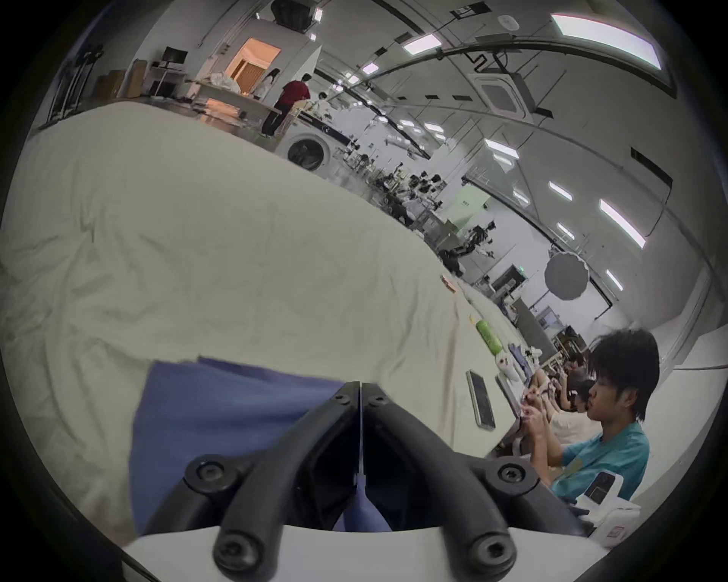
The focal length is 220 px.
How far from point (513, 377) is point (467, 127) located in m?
8.365

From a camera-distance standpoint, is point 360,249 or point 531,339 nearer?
point 360,249

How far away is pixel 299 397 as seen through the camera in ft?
0.627

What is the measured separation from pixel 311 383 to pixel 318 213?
19.04 inches

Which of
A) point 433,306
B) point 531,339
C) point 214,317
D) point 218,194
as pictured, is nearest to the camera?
point 214,317

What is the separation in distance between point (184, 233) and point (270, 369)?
226 mm

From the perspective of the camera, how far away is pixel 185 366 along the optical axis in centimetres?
13.5

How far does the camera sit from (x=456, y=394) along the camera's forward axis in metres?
0.378

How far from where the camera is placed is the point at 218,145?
485 mm

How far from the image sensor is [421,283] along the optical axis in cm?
69.0

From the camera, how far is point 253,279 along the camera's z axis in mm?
266

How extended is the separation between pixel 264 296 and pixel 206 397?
0.500ft

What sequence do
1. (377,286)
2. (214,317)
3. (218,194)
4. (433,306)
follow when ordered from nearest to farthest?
(214,317), (218,194), (377,286), (433,306)

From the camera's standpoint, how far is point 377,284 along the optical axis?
1.611 feet

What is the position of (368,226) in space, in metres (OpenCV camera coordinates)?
(0.015, -0.240, 0.775)

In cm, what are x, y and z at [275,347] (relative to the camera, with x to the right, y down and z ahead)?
(-10.0, 6.2, 22.1)

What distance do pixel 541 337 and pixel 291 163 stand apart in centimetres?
354.2

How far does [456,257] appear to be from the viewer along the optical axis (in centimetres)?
440.0

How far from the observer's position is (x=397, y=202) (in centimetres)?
508.9

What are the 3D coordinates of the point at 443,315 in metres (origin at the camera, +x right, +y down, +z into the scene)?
(0.236, 0.074, 0.618)

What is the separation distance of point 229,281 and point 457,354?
1.702 feet

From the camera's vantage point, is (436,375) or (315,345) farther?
(436,375)

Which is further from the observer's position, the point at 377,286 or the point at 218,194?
the point at 377,286
